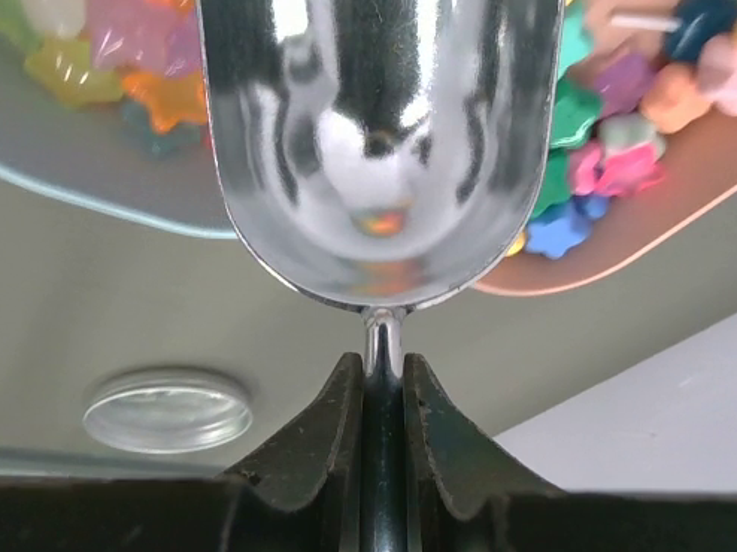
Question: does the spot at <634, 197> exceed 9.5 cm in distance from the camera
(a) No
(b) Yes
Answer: b

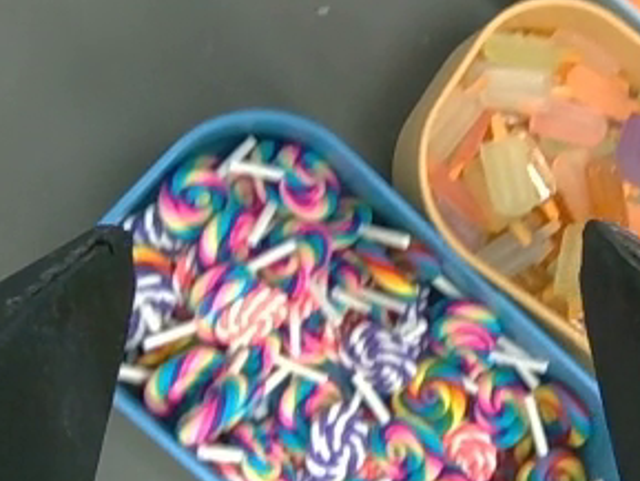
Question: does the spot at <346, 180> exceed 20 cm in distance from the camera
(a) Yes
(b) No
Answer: a

